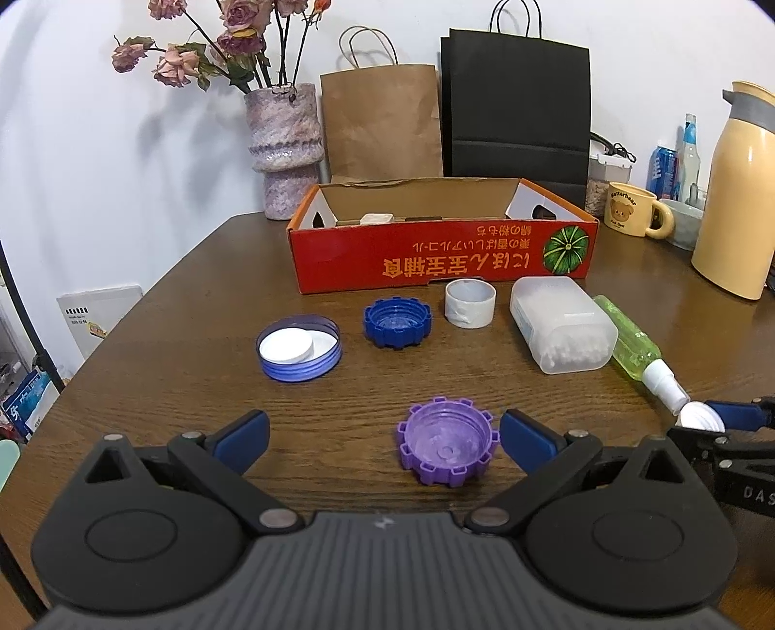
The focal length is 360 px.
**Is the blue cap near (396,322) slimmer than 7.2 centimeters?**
Yes

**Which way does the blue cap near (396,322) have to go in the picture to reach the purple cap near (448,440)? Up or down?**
down

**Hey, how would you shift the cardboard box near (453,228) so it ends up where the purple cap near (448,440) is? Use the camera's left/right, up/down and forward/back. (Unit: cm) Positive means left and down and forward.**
(+3.1, +15.9, -14.8)

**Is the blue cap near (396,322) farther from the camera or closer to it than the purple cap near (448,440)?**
farther

